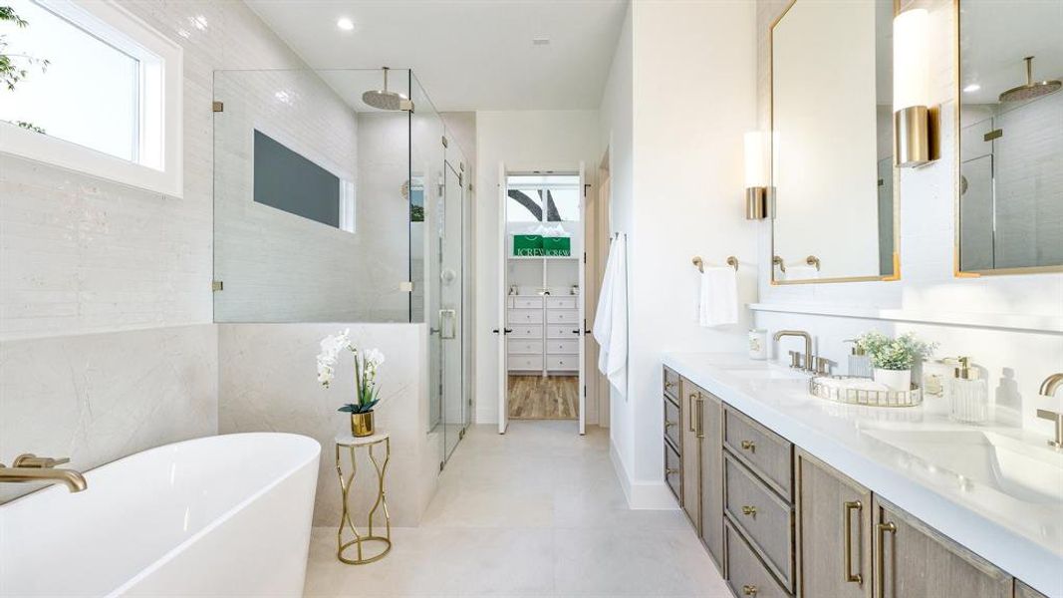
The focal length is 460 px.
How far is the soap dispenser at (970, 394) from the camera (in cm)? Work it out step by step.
Edge pixels: (968, 356), (968, 423)
True size ~ 17.4 cm
Size in the image = 423 - 356 = 67 px
Distance = focal length * true size / size in the image = 460 * 17.4 / 67 = 119.5 cm
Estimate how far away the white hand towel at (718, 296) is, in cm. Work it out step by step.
Edge pixels: (719, 266), (719, 326)
True size ~ 32.0 cm
Size in the image = 326 - 266 = 60 px
Distance = focal length * true size / size in the image = 460 * 32.0 / 60 = 245.3 cm
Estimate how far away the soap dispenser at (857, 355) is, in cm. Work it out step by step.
Edge pixels: (857, 338), (858, 377)
True size ~ 14.2 cm
Size in the image = sqrt((858 - 857)**2 + (377 - 338)**2) = 39 px
Distance = focal length * true size / size in the image = 460 * 14.2 / 39 = 167.5 cm
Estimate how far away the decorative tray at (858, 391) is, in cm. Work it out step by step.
Edge pixels: (808, 386), (921, 398)
True size ~ 33.8 cm
Size in the image = sqrt((921 - 808)**2 + (398 - 386)**2) = 114 px
Distance = focal length * true size / size in the image = 460 * 33.8 / 114 = 136.4 cm
